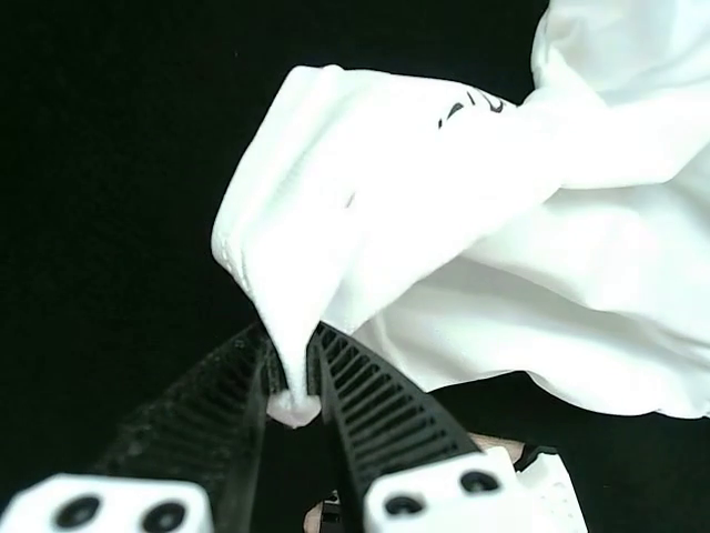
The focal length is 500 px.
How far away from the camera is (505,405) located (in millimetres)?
235

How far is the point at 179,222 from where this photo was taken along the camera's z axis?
234mm

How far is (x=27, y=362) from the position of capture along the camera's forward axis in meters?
0.28

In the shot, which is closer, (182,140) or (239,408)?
(239,408)

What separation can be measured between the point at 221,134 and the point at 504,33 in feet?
0.39

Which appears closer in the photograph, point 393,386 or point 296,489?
point 393,386

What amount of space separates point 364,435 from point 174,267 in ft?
0.58

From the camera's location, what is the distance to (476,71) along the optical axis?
0.19 metres

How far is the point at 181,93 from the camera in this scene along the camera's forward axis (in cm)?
21.7

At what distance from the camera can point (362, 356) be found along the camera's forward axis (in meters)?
0.11

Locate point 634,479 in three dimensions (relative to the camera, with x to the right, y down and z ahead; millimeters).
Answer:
(135, 102, 234)

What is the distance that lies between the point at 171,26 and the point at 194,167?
57 mm

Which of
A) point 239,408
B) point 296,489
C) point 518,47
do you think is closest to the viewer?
point 239,408

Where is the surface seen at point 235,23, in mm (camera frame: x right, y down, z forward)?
(-43, -95, 204)

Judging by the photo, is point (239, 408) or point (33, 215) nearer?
point (239, 408)

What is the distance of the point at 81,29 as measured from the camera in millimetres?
216

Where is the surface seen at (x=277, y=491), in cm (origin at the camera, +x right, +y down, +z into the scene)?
(-3.4, 12.3, 26.8)

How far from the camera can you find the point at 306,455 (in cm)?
25.7

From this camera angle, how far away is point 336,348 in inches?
4.54

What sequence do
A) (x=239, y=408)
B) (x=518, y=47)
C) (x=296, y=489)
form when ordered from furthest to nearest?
(x=296, y=489) > (x=518, y=47) > (x=239, y=408)

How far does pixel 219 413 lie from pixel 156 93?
17.0 cm

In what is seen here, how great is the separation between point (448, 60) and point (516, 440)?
0.17 meters
